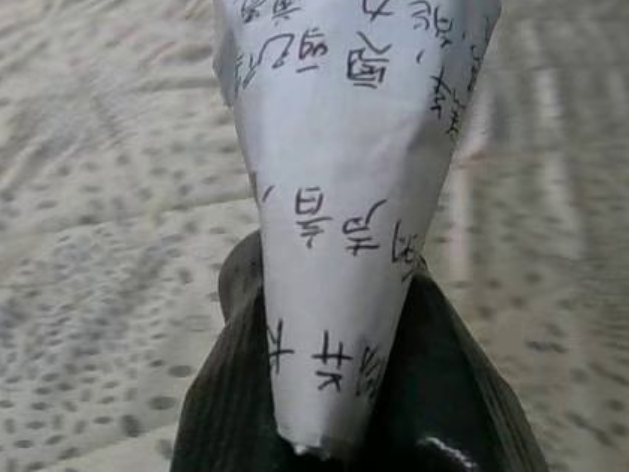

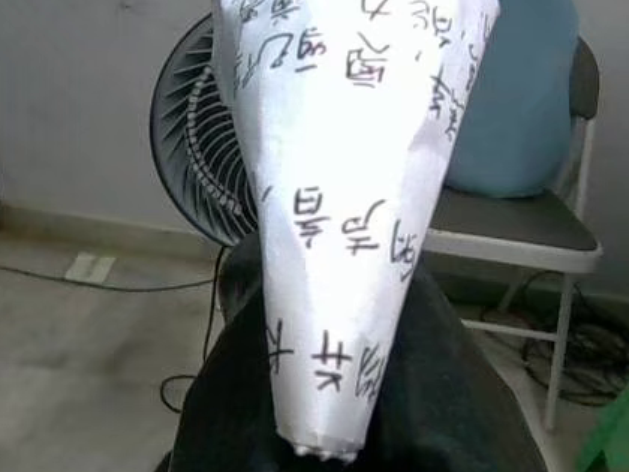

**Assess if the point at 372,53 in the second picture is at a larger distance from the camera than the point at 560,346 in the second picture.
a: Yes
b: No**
b

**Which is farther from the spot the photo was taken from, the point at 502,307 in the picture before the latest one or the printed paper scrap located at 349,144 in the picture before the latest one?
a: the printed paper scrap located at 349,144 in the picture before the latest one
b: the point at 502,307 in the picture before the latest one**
b

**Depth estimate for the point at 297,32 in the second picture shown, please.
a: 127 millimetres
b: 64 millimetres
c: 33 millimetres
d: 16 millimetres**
b

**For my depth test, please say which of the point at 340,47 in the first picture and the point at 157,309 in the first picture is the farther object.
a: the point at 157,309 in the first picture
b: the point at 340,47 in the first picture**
a

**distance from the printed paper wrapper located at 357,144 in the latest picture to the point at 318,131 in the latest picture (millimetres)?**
4 millimetres

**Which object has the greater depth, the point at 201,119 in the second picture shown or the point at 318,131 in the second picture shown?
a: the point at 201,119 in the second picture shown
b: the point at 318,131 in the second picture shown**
a

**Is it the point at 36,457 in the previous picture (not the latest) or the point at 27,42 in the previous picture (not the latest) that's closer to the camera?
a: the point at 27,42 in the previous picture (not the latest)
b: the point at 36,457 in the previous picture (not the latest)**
b

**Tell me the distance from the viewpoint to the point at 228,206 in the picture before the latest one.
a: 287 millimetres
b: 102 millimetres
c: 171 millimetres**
a

